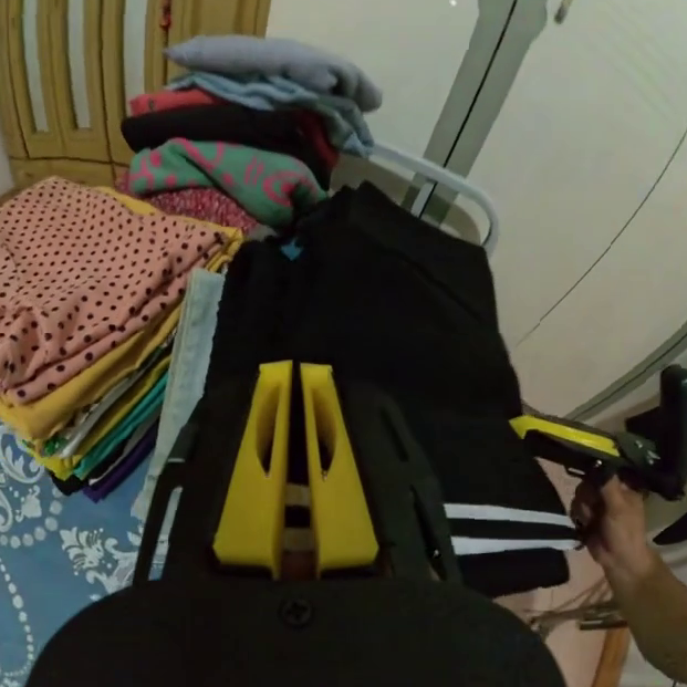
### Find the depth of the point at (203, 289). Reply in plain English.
Along the camera's viewing axis, the point at (203, 289) is 32.6 cm out.

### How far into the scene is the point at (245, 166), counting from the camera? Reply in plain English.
Along the camera's viewing axis, the point at (245, 166) is 59.1 cm out.

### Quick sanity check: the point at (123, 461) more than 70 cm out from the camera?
no

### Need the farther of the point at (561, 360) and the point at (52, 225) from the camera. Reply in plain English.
Of the point at (561, 360) and the point at (52, 225), the more distant from the viewpoint is the point at (561, 360).

